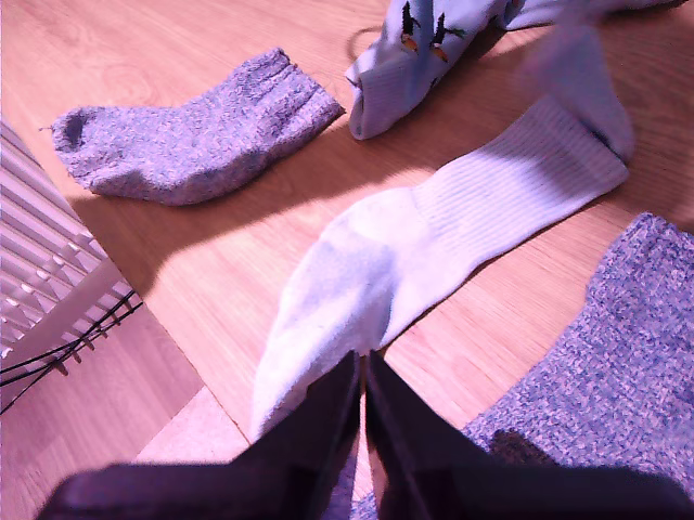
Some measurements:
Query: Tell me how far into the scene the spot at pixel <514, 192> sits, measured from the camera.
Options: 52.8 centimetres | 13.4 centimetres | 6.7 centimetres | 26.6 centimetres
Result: 26.6 centimetres
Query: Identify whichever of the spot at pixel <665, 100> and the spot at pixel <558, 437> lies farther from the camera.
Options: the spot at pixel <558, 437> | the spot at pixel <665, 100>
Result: the spot at pixel <665, 100>
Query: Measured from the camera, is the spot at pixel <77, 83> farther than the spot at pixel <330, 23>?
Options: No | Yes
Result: Yes
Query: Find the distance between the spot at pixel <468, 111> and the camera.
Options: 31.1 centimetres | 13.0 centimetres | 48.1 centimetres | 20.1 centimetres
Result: 31.1 centimetres
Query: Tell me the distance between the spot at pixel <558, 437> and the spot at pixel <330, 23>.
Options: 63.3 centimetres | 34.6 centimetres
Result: 34.6 centimetres
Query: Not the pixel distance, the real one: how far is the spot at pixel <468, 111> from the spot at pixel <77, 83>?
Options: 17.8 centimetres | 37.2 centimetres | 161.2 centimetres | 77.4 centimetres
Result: 37.2 centimetres
